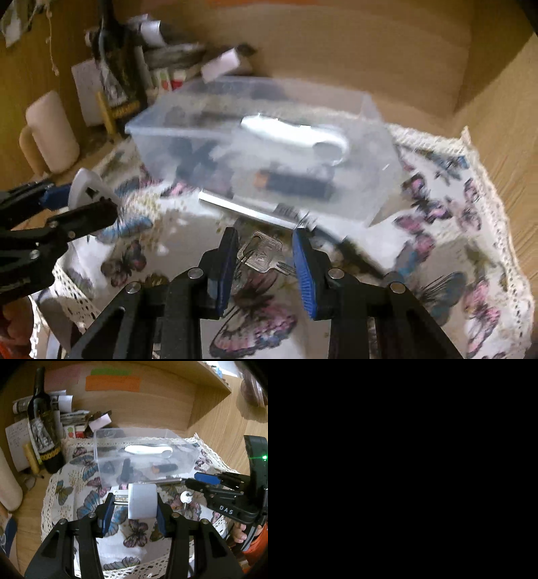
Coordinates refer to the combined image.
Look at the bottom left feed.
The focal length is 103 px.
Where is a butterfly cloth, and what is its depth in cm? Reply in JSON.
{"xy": [117, 548], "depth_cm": 11.7}
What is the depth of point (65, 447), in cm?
25.4
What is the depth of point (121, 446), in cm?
34.7
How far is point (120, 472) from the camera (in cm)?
19.2
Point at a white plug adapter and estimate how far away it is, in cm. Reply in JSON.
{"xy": [142, 501], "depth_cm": 9.2}
